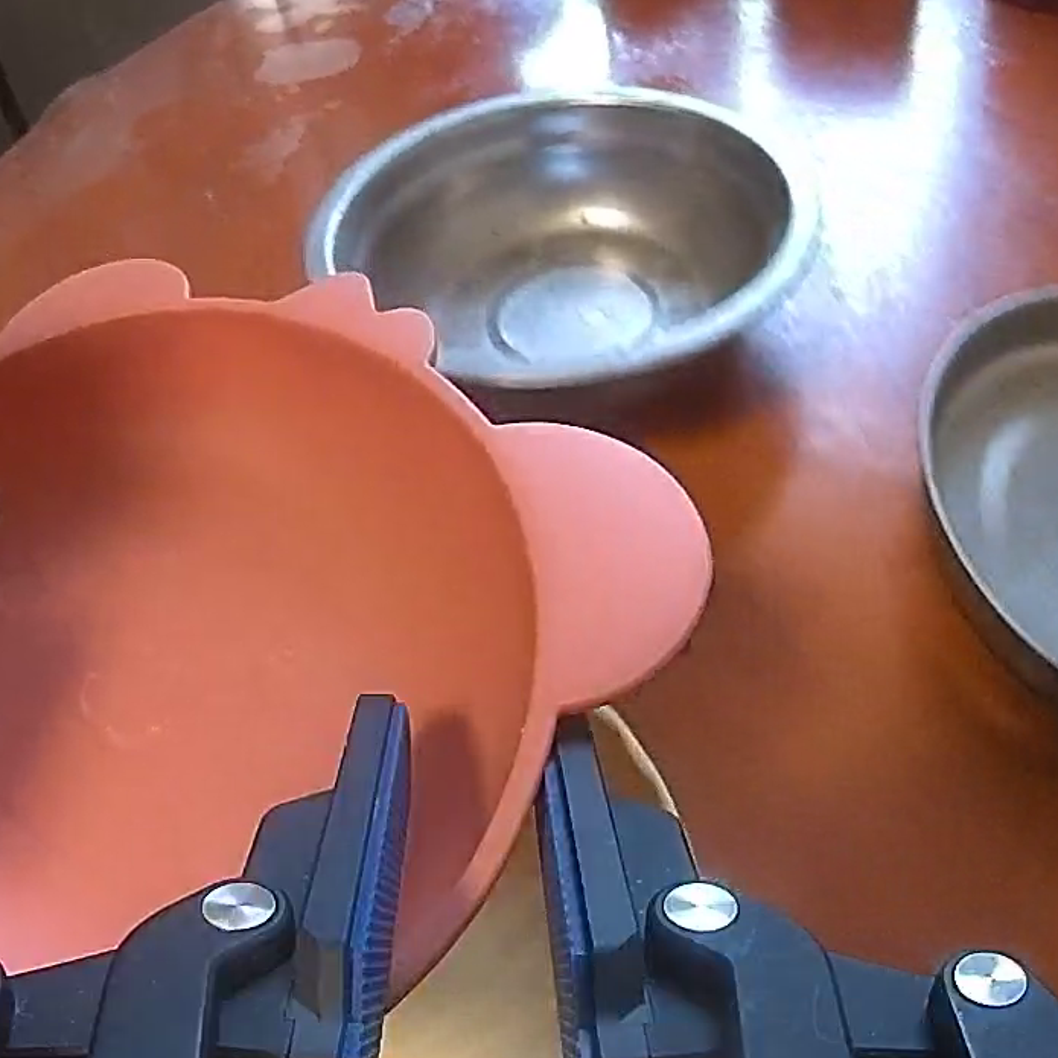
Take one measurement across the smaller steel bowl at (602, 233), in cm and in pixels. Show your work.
Actual span ≈ 14.3 cm
Opposite edges: (304, 254), (815, 224)
Span in pixels = √((815 − 304)² + (254 − 224)²) = 512 px
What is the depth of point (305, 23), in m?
0.51
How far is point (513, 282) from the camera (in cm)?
30.4
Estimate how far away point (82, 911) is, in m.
0.13
